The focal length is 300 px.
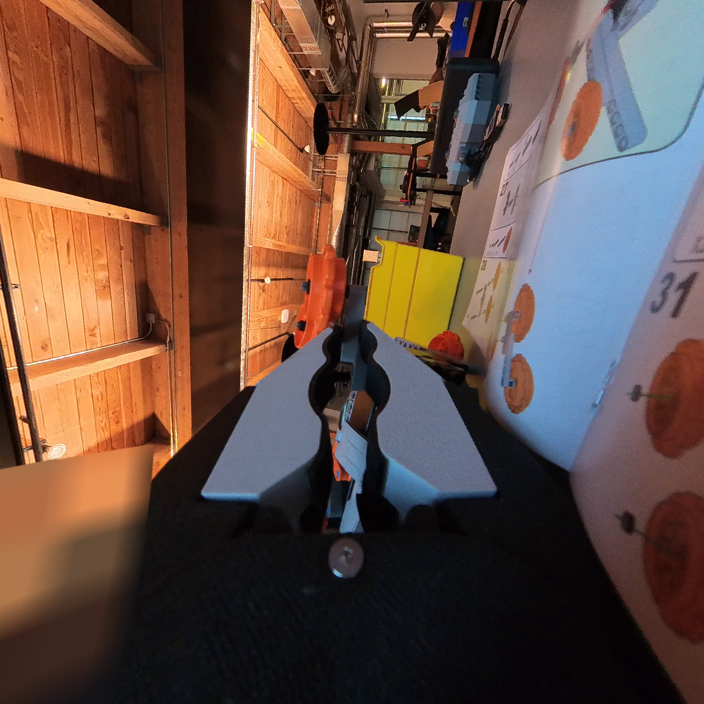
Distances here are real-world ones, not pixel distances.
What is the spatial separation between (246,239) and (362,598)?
10.264 feet

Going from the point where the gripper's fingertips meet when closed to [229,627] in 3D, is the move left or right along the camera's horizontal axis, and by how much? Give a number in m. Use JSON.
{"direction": "left", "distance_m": 0.016}

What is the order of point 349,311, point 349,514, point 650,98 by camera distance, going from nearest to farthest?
point 650,98 → point 349,311 → point 349,514

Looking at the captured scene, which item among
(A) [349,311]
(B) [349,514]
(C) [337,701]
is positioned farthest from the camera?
(B) [349,514]

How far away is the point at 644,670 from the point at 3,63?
11.031ft

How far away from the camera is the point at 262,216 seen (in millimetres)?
4954

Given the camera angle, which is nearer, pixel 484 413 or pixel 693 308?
pixel 693 308

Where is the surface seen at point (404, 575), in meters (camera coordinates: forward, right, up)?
(0.048, 0.008, -0.036)

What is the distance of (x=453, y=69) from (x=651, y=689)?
0.484m

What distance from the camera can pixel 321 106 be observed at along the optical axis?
107.43 inches

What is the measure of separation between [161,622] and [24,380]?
2.716m

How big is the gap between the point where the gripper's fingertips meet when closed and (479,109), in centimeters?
30.6

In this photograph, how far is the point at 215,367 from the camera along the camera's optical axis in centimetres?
358.2

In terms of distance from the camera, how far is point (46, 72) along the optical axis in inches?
79.47

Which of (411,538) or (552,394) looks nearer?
(411,538)

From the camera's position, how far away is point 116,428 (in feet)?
10.074

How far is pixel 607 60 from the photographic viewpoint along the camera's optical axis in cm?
6.7

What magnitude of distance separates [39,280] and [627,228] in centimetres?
324.3

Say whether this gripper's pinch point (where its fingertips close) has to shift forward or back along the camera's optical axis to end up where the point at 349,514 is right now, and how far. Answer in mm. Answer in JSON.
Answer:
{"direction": "forward", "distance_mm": 19}

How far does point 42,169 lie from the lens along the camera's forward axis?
6.867ft

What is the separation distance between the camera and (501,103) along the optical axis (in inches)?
11.31

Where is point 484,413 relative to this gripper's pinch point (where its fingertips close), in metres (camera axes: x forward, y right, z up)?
(-0.069, 0.039, -0.031)

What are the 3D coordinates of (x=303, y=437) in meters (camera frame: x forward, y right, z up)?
(0.077, -0.013, -0.022)

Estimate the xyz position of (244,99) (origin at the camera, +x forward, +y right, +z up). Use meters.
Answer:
(2.468, -0.902, 2.112)

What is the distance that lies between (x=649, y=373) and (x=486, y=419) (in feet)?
0.121

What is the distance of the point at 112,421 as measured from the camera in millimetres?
3010
